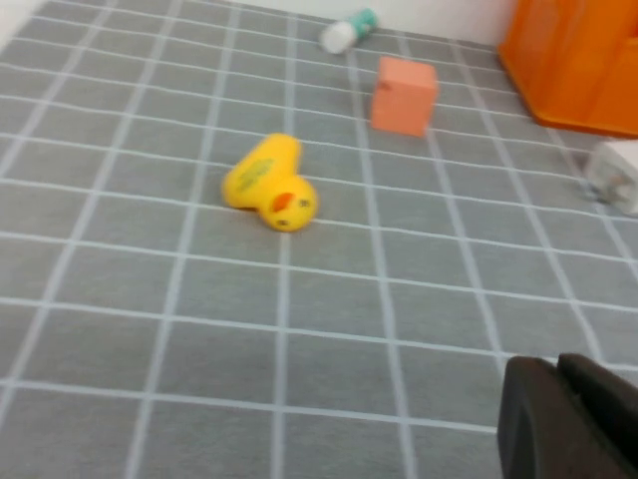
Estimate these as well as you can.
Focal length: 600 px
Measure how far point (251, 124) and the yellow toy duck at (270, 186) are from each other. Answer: 10.7 centimetres
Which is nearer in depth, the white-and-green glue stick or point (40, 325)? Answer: Point (40, 325)
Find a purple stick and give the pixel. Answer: Purple stick not visible
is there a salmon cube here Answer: Yes
